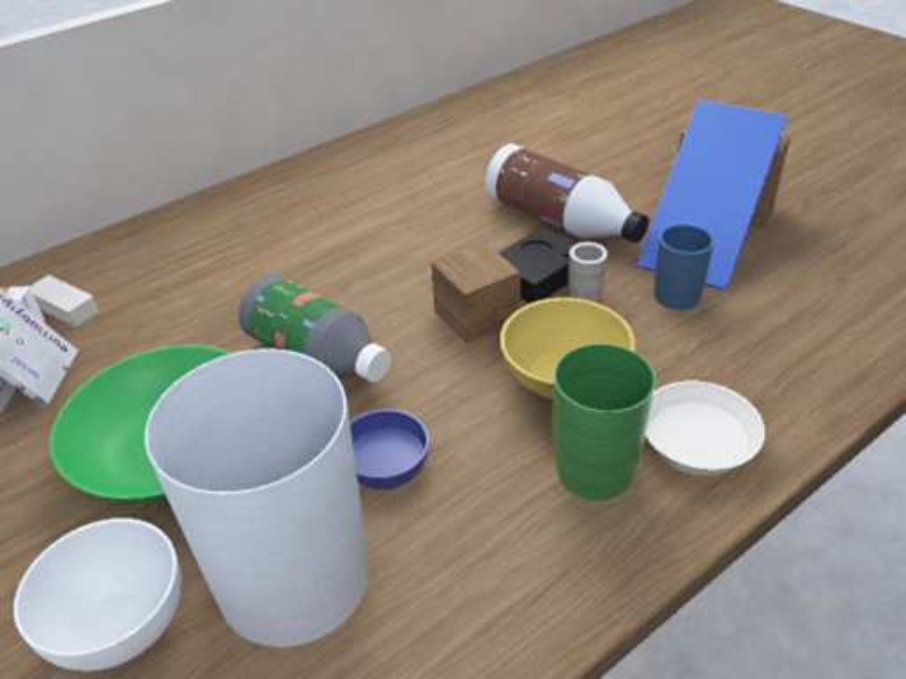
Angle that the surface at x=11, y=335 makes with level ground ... 58°
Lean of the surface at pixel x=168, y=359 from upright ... 33°
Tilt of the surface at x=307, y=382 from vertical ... 1°
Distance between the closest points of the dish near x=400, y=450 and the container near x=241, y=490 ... 3 cm
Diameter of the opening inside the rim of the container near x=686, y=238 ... 4 cm
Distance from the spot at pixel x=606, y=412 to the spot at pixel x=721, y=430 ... 16 cm
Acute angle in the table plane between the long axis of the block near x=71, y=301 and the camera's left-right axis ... 33°
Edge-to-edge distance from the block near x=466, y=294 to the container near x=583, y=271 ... 6 cm
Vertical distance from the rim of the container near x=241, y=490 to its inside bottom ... 16 cm
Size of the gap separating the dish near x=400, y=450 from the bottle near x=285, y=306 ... 3 cm
